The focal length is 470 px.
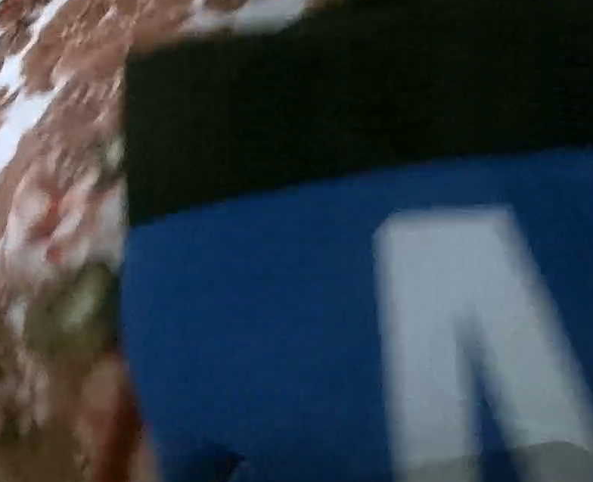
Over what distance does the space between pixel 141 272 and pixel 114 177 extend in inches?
4.23

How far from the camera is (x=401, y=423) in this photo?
107mm

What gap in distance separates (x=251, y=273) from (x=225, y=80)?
0.084 metres

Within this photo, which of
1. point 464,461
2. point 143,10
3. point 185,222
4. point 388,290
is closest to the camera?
point 464,461

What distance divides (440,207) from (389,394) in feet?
0.174

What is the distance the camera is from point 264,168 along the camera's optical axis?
0.150 metres

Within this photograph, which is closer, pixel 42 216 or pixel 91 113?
pixel 42 216

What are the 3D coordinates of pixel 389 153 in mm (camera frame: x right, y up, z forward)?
(27, 27, 140)

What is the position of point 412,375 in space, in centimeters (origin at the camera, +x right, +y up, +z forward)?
(2.9, -3.4, 11.1)

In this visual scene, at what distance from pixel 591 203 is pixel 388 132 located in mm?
66

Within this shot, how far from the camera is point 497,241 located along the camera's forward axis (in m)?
0.117

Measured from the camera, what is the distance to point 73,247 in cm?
21.3

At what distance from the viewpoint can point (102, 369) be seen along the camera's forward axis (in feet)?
0.560

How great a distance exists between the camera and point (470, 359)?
10.8cm

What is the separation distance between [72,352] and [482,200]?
168 millimetres

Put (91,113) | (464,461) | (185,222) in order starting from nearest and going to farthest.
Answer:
(464,461) < (185,222) < (91,113)

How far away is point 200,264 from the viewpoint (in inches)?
5.57

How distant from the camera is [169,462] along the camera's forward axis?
0.120 m

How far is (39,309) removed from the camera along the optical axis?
0.198 metres

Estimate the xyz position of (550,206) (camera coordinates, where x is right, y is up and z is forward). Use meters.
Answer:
(0.069, 0.012, 0.117)

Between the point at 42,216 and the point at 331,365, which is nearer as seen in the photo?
the point at 331,365

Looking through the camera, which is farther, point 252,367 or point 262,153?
point 262,153

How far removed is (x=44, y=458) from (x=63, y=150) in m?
0.182
